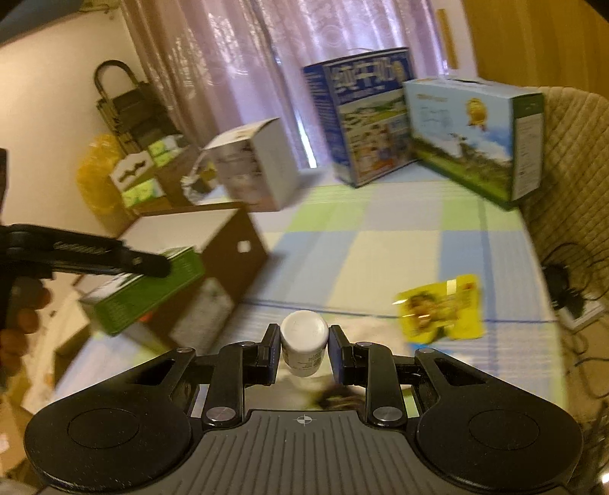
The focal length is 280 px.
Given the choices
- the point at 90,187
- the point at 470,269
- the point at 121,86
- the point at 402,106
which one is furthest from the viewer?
the point at 121,86

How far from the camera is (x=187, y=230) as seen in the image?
0.54 metres

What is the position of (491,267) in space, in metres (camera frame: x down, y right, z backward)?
(0.004, 0.253, -0.326)

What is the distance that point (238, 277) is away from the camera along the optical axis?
16.54 inches

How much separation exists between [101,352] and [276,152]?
1.778ft

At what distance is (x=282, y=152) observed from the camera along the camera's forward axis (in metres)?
0.59

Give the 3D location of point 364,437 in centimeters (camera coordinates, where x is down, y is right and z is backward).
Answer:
(3.6, 1.3, -5.0)

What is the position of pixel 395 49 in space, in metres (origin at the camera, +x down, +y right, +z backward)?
(-0.434, 0.185, -0.435)

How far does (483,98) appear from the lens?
31.3 cm

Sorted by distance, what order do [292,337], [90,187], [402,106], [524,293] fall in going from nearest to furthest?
[292,337]
[524,293]
[402,106]
[90,187]

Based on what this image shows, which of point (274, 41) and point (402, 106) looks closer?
point (402, 106)

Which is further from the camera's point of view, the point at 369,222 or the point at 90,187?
the point at 90,187

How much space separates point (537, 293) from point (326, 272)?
30.3cm

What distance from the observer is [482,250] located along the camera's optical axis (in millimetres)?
352

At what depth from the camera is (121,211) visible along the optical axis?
1430 mm

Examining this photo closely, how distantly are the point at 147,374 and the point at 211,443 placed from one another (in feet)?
0.12

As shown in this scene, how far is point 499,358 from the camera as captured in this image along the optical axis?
238 millimetres

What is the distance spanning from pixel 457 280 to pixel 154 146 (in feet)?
5.32

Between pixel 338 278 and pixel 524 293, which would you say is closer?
pixel 524 293

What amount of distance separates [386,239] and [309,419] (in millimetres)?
405

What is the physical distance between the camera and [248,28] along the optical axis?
43.86 inches

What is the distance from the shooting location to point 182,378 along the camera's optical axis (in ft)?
0.23

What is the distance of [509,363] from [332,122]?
49.7 cm
